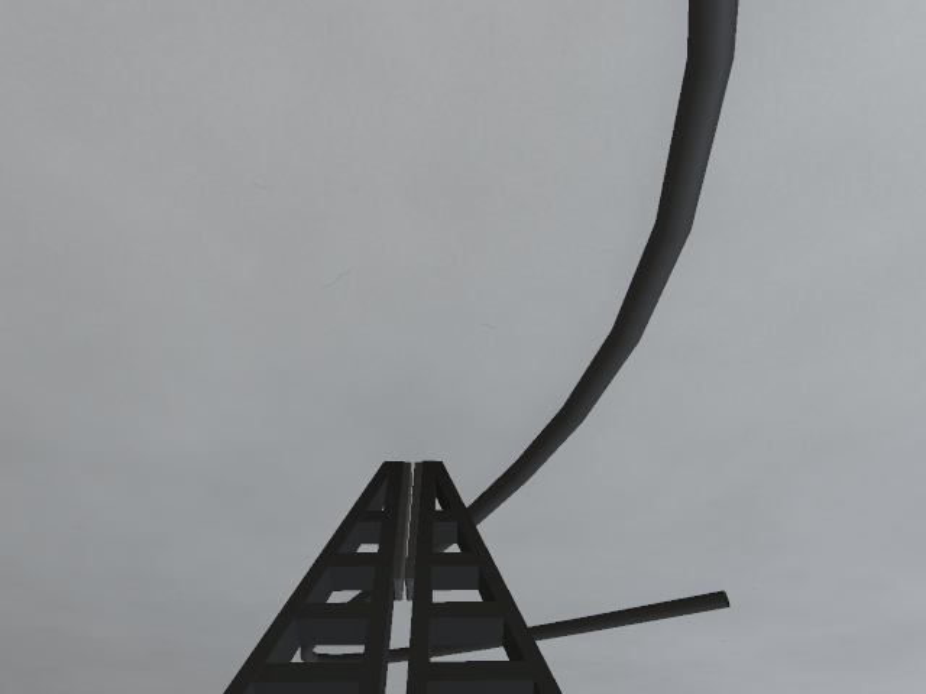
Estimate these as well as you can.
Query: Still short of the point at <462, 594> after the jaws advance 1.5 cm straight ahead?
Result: Yes.
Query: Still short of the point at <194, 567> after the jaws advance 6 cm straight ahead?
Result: No.
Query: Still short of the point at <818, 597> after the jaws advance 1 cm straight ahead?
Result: Yes.
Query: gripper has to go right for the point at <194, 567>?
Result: No.
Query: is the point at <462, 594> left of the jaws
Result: No.
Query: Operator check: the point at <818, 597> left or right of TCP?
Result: Right.
